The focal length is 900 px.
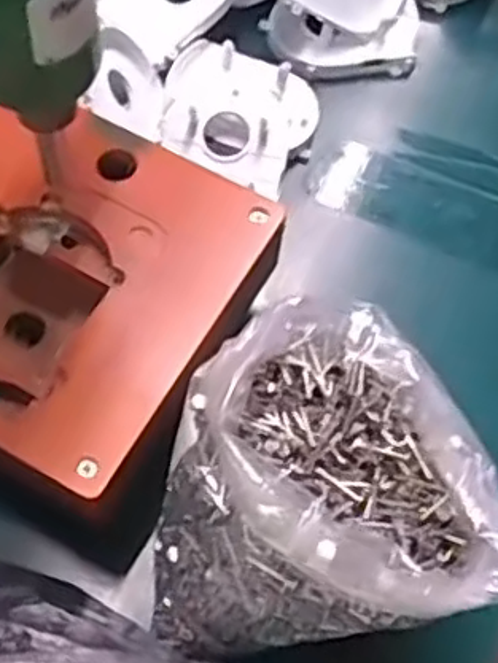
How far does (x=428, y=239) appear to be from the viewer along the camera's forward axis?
0.472m

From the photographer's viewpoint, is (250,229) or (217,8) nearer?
(250,229)

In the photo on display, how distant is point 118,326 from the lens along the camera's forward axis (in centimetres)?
36.5

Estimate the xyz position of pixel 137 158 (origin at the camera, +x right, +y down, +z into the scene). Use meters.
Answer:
(-0.049, -0.076, 0.393)

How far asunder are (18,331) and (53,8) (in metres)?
0.174

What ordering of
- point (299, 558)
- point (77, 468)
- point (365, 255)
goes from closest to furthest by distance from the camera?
point (299, 558)
point (77, 468)
point (365, 255)

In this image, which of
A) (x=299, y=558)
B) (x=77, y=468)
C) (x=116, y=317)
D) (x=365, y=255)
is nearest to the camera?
(x=299, y=558)

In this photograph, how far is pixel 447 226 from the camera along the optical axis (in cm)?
47.6

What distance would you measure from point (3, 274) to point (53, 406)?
0.272 ft

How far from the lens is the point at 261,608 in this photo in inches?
12.80

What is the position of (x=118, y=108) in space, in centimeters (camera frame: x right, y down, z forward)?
(-6.8, -11.6, 46.4)

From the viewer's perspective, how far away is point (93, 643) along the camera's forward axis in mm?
335

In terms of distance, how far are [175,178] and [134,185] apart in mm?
18

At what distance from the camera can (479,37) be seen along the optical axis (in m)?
0.532

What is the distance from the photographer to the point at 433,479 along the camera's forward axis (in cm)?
33.0

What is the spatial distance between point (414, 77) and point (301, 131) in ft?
0.280

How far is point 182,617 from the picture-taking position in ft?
1.180

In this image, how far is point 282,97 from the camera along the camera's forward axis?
486mm

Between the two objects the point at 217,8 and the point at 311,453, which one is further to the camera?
the point at 217,8

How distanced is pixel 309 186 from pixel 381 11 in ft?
0.399

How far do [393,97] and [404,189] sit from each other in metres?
0.064

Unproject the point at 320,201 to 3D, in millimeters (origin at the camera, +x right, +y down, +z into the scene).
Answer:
(37, -69, 476)

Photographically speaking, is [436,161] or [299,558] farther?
[436,161]
